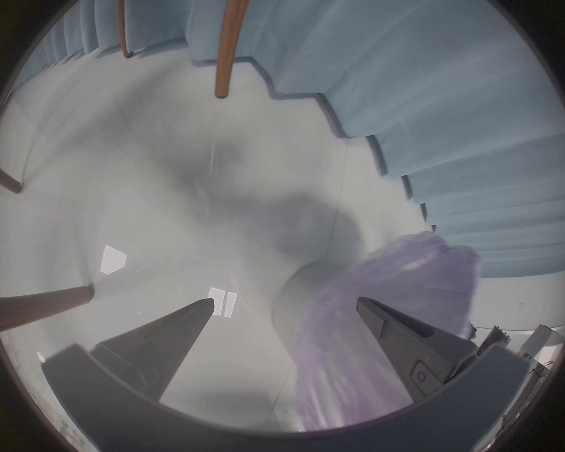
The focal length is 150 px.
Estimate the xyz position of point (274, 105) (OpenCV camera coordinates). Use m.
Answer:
(-0.018, -0.263, 0.278)

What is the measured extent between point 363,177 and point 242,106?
0.341 m

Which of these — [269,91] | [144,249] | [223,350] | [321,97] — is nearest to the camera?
[144,249]

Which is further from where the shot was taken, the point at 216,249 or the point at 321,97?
the point at 321,97

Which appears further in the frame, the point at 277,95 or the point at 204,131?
the point at 277,95

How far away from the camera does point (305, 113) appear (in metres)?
0.312

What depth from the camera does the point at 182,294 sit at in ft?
0.627

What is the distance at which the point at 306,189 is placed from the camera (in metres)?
0.291

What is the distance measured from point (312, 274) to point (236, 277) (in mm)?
122

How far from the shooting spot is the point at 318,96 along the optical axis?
1.118 ft

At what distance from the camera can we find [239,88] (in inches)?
9.77

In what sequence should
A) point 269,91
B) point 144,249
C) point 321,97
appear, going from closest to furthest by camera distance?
point 144,249 → point 269,91 → point 321,97

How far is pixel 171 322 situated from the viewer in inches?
2.09

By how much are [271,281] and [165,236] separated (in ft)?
0.594

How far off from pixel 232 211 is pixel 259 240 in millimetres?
63

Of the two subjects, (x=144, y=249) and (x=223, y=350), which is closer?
(x=144, y=249)

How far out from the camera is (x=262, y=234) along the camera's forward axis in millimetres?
249

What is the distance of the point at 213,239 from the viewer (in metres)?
0.217

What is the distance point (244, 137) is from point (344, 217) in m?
0.263

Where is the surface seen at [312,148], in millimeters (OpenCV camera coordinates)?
(65, -170, 308)

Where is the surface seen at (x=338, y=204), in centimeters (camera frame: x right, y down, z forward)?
(12.3, -5.0, 32.4)

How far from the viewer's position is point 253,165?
0.251m

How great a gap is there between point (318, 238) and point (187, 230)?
0.752 feet
